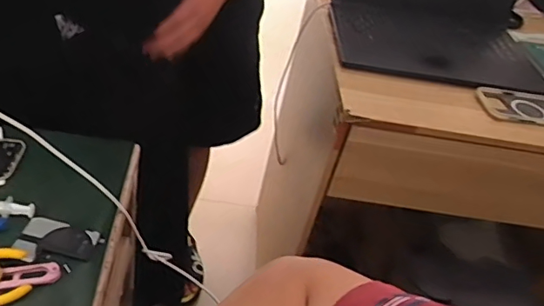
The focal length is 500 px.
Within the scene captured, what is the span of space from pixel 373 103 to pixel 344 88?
50 millimetres

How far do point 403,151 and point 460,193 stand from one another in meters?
0.134

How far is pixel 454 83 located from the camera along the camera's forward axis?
33.83 inches

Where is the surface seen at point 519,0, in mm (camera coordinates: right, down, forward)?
(528, -333, 1150)

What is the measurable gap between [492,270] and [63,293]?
1.146 meters

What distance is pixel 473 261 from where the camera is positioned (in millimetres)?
1323

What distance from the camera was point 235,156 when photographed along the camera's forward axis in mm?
2145

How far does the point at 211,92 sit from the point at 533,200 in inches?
25.75

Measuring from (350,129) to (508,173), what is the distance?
0.806ft

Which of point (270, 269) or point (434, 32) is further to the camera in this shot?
point (434, 32)

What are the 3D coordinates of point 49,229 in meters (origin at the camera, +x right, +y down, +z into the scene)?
(-0.230, 0.079, 0.494)

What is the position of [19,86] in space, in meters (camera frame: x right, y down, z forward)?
(-0.404, -0.107, 0.751)

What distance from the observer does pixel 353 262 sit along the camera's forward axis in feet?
5.162

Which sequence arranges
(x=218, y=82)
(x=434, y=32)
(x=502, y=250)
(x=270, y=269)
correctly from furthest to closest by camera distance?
(x=502, y=250) > (x=218, y=82) > (x=434, y=32) > (x=270, y=269)

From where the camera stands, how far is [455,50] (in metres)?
0.929

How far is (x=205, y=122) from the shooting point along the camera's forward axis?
116.6 cm

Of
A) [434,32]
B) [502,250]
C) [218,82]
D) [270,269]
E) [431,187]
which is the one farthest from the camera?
[502,250]

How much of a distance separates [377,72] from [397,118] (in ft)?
0.404

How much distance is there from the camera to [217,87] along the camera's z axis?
1135 millimetres

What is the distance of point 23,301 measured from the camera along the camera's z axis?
0.435m

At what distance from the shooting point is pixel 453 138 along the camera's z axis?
29.31 inches

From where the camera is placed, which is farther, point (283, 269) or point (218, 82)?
point (218, 82)

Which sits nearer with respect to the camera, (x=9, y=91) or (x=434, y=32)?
(x=9, y=91)
